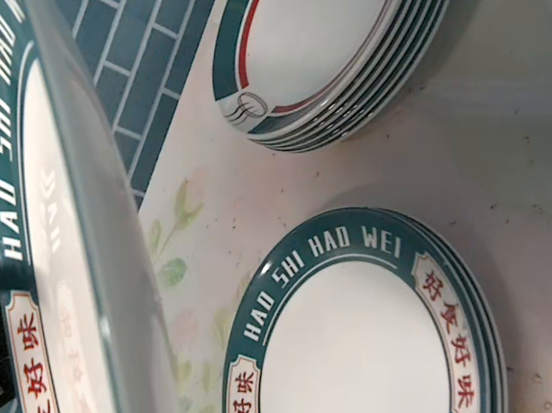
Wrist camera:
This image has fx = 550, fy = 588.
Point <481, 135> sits 31.6 centimetres from the camera.
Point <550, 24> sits 30.2 centimetres from the camera.
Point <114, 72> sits 63.1 centimetres from the camera.
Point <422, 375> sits 29.4 centimetres from the camera.
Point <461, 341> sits 26.6 centimetres from the camera.
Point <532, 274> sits 27.8 centimetres from the camera.
